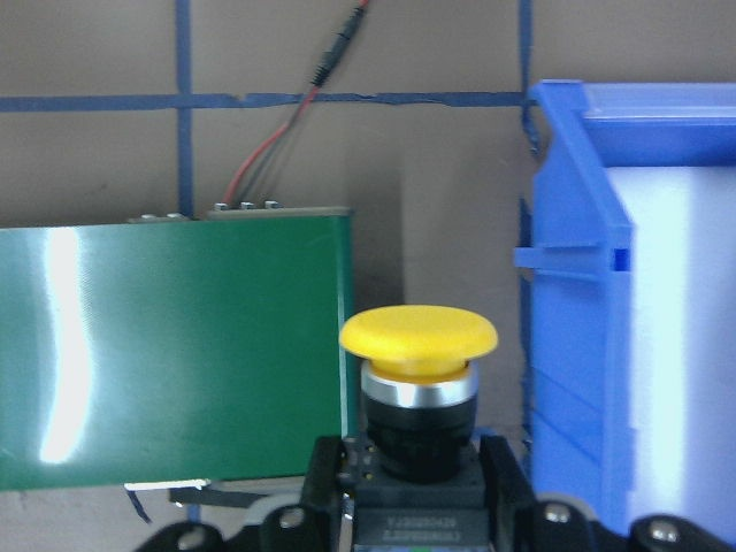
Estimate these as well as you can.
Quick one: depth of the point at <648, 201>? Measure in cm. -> That's 35.3 cm.
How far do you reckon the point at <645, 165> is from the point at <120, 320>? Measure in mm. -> The distance is about 340 mm.
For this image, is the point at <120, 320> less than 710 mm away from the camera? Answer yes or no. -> yes
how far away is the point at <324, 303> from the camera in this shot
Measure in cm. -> Roughly 30.7 cm.
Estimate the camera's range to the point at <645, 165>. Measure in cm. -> 35.1 cm, roughly.
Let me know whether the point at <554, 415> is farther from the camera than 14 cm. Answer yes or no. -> yes
